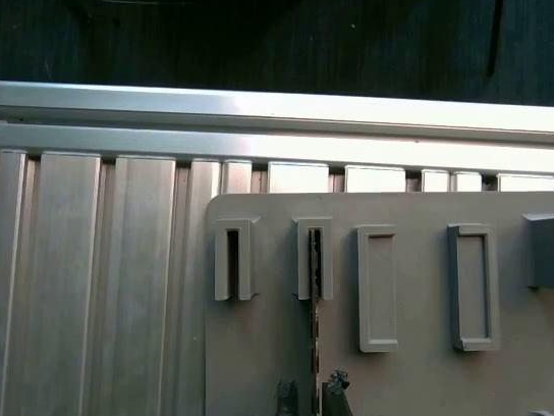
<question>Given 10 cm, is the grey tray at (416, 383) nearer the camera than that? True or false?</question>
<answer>False</answer>
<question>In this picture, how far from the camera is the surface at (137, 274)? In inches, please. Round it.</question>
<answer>The surface at (137, 274) sits about 8 in away.</answer>
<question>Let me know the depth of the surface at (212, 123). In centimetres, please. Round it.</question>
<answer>The depth is 21 cm.</answer>
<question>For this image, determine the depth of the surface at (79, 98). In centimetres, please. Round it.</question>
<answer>Approximately 21 cm.</answer>
